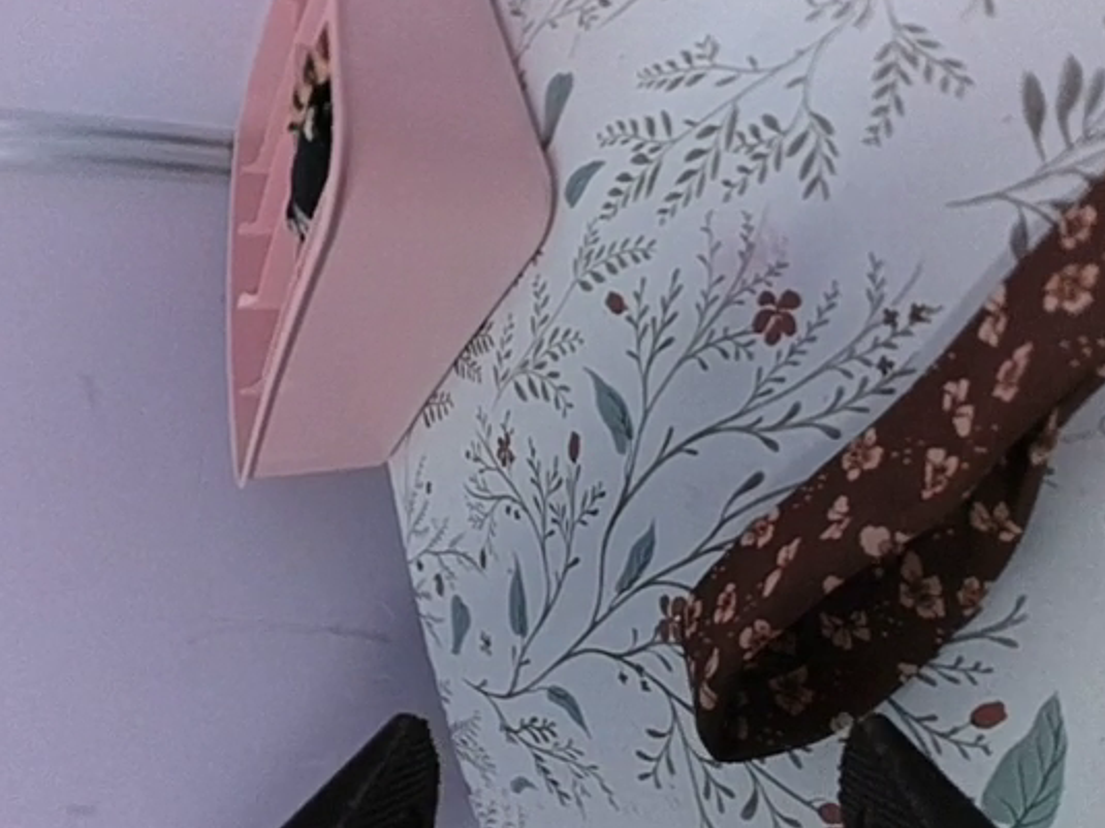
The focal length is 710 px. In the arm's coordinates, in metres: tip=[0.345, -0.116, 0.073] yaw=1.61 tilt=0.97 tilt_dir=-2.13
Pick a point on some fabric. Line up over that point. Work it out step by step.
Fabric: at (802, 577)
Going straight down, the gripper lands at: (886, 649)
Gap right in the picture ≈ -0.004 m
Gap up in the picture ≈ 0.020 m
Picture right, in the arm's axes = (cos(yaw), sin(yaw)) = (cos(1.61), sin(1.61)) = (-0.039, 0.999)
Picture up, in the arm's axes = (-sin(yaw), cos(yaw)) = (-0.999, -0.039)
Move = gap right · picture right + gap up · picture up = -0.004 · (-0.039, 0.999) + 0.020 · (-0.999, -0.039) = (-0.020, -0.005) m
New position = tip + move = (0.345, -0.116) + (-0.020, -0.005) = (0.325, -0.121) m
Length of the move = √((-0.020)² + (-0.005)²) = 0.021 m
Lined up to begin with (within 0.02 m)? 0.021 ≥ 0.02, so no
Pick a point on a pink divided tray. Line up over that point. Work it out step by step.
Pink divided tray: at (348, 323)
Going straight down, the gripper lands at: (886, 649)
Gap right in the picture ≈ -0.173 m
Gap up in the picture ≈ 0.085 m
Picture right, in the arm's axes = (cos(yaw), sin(yaw)) = (cos(1.61), sin(1.61)) = (-0.039, 0.999)
Picture up, in the arm's axes = (-sin(yaw), cos(yaw)) = (-0.999, -0.039)
Move = gap right · picture right + gap up · picture up = -0.173 · (-0.039, 0.999) + 0.085 · (-0.999, -0.039) = (-0.078, -0.176) m
New position = tip + move = (0.345, -0.116) + (-0.078, -0.176) = (0.267, -0.292) m
Length of the move = √((-0.078)² + (-0.176)²) = 0.193 m
Lined up to begin with (within 0.02 m)? 0.193 ≥ 0.02, so no
